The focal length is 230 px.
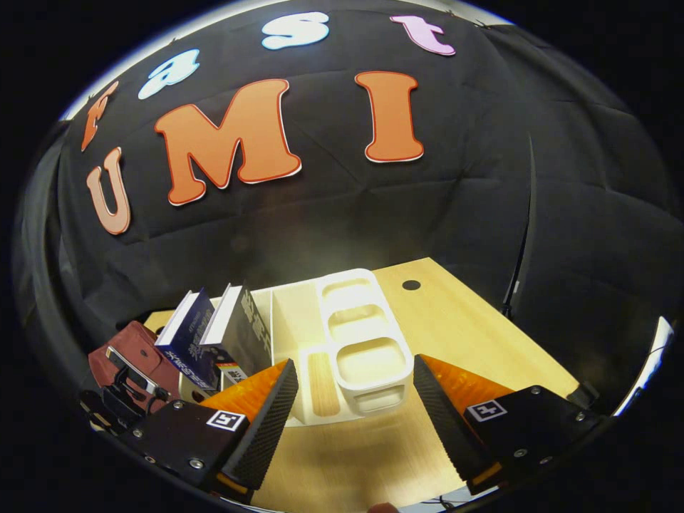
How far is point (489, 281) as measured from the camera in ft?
2.645

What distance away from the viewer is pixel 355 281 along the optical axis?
405mm

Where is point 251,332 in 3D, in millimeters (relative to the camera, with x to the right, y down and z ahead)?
(-137, 129, 312)

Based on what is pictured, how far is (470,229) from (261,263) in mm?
677

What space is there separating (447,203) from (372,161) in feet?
0.943

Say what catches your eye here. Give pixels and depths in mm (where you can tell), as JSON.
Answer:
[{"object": "white bookshelf", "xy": [358, 334], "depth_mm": 303}, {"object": "table", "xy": [457, 320], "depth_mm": 481}, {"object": "schoolbag", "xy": [134, 353]}]

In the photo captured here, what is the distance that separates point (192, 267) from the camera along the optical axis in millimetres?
596

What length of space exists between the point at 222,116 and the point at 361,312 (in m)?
0.561

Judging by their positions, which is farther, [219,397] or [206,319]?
[206,319]

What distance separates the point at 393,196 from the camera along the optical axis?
594 millimetres

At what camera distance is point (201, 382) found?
22.4cm

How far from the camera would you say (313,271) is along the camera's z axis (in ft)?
2.256

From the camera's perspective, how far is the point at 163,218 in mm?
487

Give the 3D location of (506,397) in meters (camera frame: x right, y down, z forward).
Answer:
(0.071, 0.069, 0.061)

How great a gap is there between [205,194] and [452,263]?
82.0 cm

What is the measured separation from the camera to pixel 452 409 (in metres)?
0.070

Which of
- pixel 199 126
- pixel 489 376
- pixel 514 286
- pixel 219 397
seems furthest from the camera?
pixel 514 286

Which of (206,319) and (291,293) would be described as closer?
(206,319)
